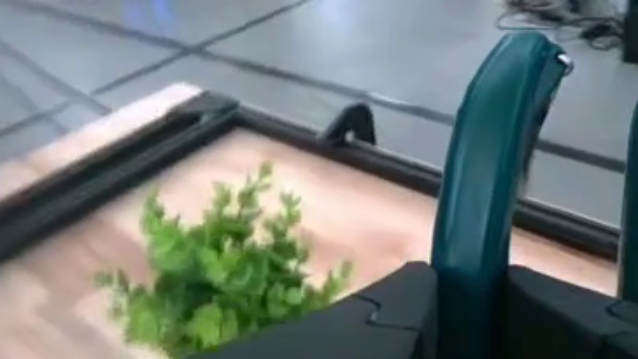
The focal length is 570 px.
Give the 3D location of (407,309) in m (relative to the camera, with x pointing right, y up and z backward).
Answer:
(0.011, -0.017, -0.072)

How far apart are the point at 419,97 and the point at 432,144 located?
1.347ft

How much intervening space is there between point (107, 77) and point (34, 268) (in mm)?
3129

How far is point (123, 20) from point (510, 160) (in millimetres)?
4467

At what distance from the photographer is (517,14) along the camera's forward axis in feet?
11.029

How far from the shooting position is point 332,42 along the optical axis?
3.403 meters

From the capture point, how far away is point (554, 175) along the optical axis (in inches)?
80.99

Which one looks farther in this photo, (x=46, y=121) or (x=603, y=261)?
(x=46, y=121)

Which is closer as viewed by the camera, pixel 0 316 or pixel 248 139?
pixel 0 316

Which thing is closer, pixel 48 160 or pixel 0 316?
pixel 0 316

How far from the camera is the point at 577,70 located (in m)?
2.672

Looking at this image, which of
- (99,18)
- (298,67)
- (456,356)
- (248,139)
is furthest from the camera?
(99,18)

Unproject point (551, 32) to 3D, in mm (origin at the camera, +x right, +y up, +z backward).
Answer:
(1319, 841, -3091)

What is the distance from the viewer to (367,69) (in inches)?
119.06

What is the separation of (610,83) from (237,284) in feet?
8.875

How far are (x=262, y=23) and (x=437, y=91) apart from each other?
60.96 inches

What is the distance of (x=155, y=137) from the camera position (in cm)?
69.5

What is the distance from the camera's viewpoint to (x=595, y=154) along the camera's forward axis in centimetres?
208.7

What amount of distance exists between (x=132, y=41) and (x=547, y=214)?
3.841 metres

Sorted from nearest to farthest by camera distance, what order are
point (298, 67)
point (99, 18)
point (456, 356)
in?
point (456, 356) → point (298, 67) → point (99, 18)

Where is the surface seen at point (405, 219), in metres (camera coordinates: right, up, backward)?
(0.081, -0.037, -0.518)

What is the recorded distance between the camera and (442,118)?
2.526 m

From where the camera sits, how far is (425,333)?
0.221 ft
